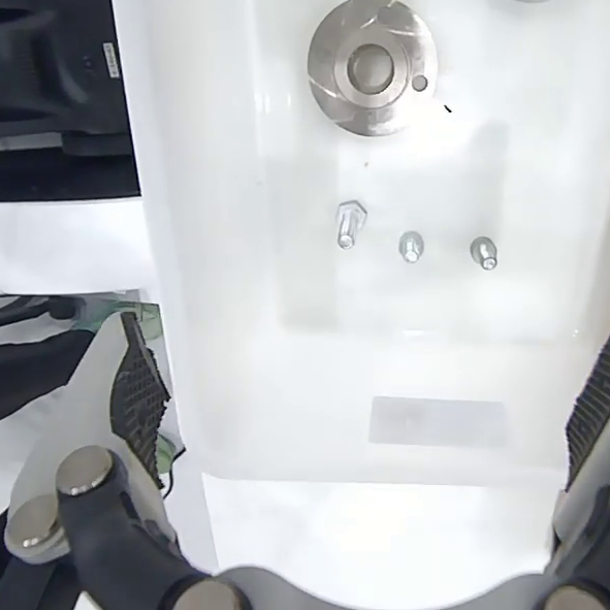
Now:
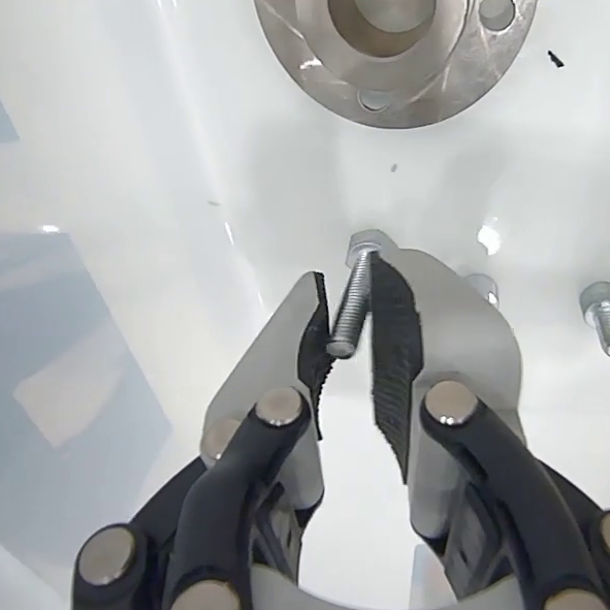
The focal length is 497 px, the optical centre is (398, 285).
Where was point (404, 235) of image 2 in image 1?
[369, 204]
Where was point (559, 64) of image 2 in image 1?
[449, 111]
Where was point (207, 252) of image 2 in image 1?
[246, 216]
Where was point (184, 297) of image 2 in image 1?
[222, 251]
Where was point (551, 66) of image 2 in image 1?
[445, 112]
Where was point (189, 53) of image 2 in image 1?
[263, 96]
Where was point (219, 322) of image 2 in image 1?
[242, 271]
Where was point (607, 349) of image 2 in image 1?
[484, 264]
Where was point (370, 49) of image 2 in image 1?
[363, 91]
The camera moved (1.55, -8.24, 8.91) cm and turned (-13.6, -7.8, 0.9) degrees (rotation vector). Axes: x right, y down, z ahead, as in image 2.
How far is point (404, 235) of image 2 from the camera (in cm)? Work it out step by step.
In image 1: (369, 204)
Lens distortion: small
Without the rotation = (369, 204) rotated by (13.6, 7.8, -0.9) degrees = (435, 75)
Parallax in y = 75 - 235 = -160 px
Pixels from centre = 75 - 285 = -210 px
Depth = (focal length * move down - pixels from centre * move ahead) / parallax = (497 * (-8.24) - (-210) * 8.91) / (-160) = (-4095.28 - (-1871.1)) / (-160) = -2224.18 / (-160) = 13.9 cm
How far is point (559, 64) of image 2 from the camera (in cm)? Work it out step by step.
In image 1: (449, 111)
Lens distortion: too large to triangulate
Estimated depth: about 10.7 cm
